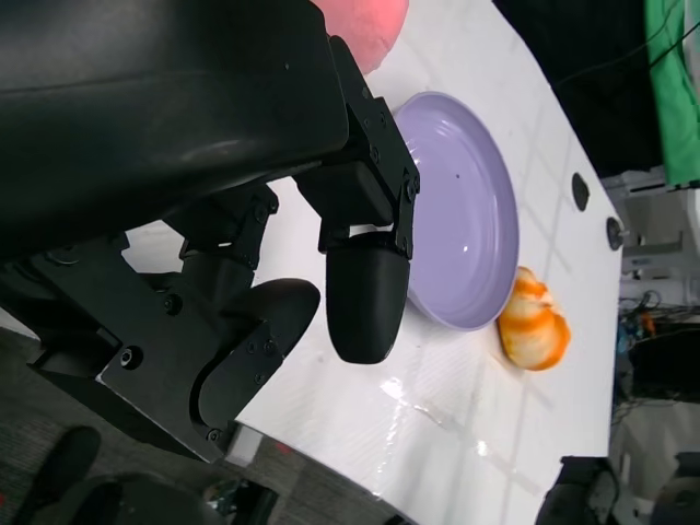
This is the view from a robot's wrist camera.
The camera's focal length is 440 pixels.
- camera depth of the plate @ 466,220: 40.8cm
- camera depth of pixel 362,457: 29.6cm
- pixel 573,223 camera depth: 60.7cm
